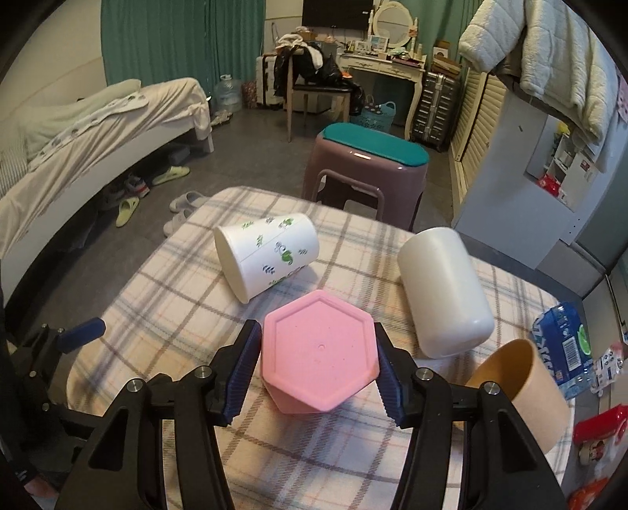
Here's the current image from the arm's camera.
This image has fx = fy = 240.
Which of the two, point (295, 353) or the plain white cup, is further from the camera? Answer can't see it if you can't see it. the plain white cup
If I'm looking through this camera, how far away is the pink hexagonal cup? Answer can't see it if you can't see it. 89 millimeters
I want the one farther from the camera, the purple stool or point (479, 153). Answer can't see it if you can't see it. point (479, 153)
